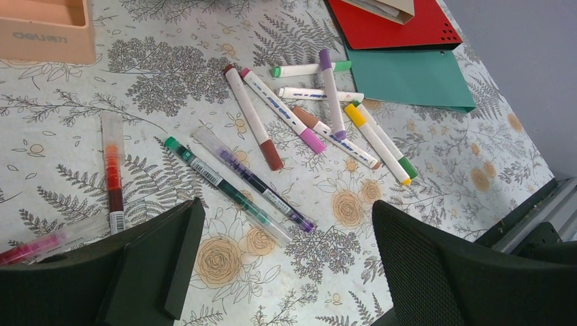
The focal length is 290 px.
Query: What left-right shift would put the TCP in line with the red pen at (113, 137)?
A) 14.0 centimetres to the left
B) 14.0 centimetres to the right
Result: A) 14.0 centimetres to the left
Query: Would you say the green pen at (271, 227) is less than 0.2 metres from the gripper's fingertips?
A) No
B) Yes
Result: B) Yes
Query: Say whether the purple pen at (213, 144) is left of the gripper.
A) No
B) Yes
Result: B) Yes
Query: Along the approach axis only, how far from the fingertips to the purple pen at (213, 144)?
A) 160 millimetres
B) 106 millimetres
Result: B) 106 millimetres
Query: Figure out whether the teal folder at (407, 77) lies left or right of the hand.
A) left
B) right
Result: B) right
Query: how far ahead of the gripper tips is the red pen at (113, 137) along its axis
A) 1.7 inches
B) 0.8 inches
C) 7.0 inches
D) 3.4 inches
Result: D) 3.4 inches
